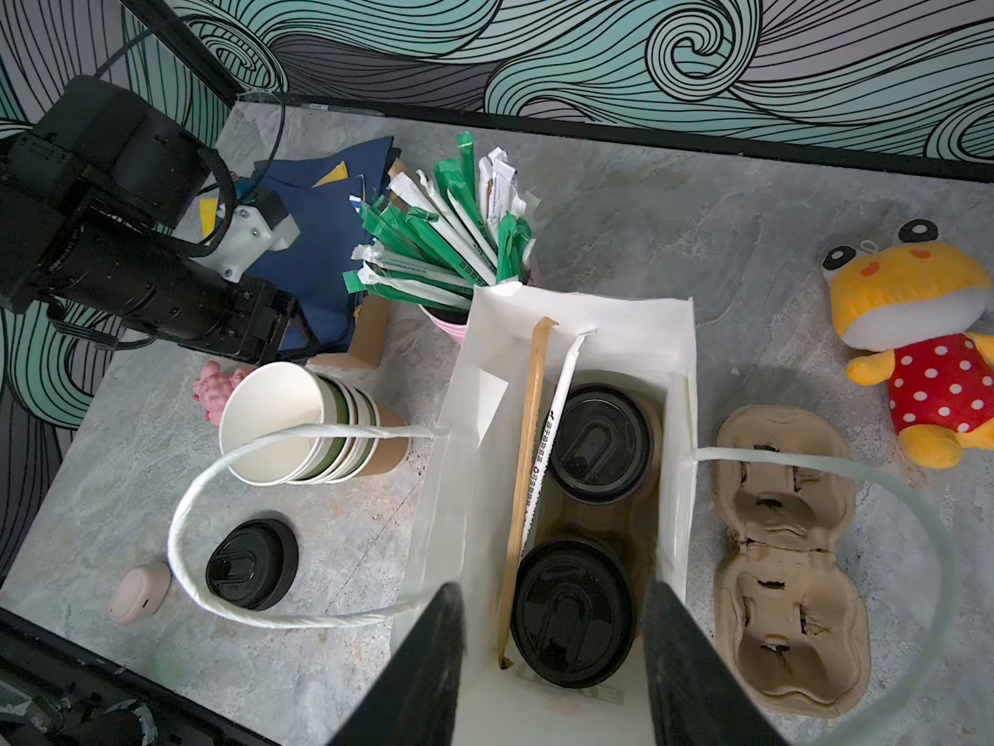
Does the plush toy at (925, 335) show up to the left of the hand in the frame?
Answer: no
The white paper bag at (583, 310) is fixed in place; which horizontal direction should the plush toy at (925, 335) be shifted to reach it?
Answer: left
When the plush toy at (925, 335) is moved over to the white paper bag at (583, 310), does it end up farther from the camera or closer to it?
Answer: closer
